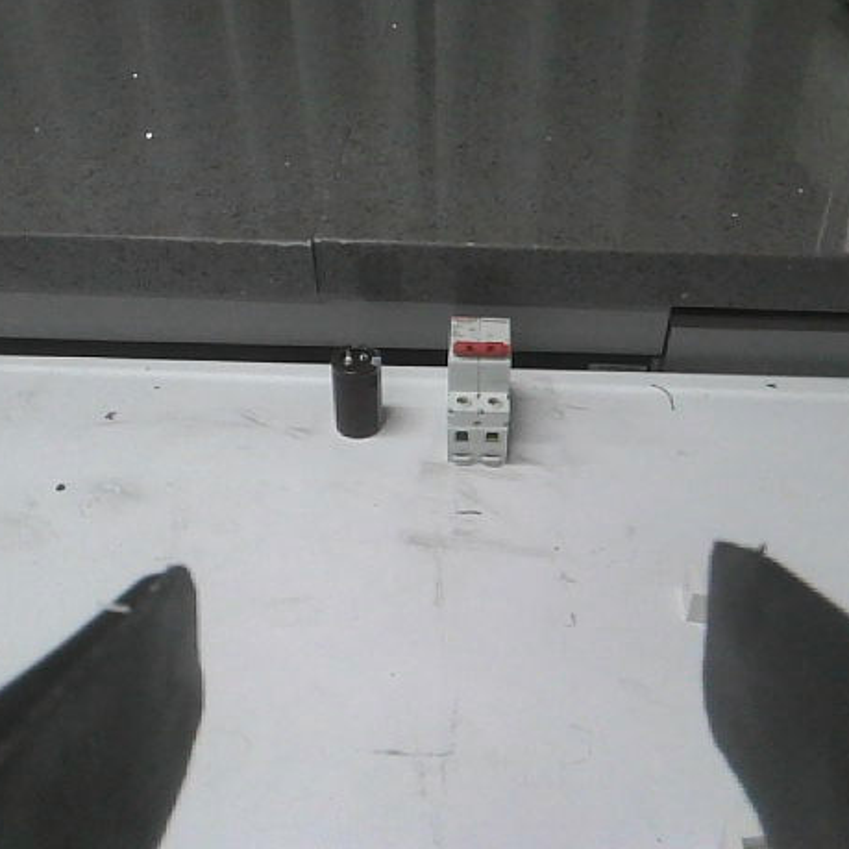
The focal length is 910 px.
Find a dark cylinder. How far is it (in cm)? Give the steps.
Pixel: (356, 363)
Edge pixels: (355, 346), (358, 437)
Apparent span = √((358 − 355)² + (437 − 346)²) = 91 px
Physical span ≈ 5.7 cm
Depth = focal length × physical span / apparent span = 910 × 5.7 / 91 = 57.0 cm
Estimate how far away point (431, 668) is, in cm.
43.0
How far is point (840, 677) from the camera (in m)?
0.084
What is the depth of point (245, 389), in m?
0.595
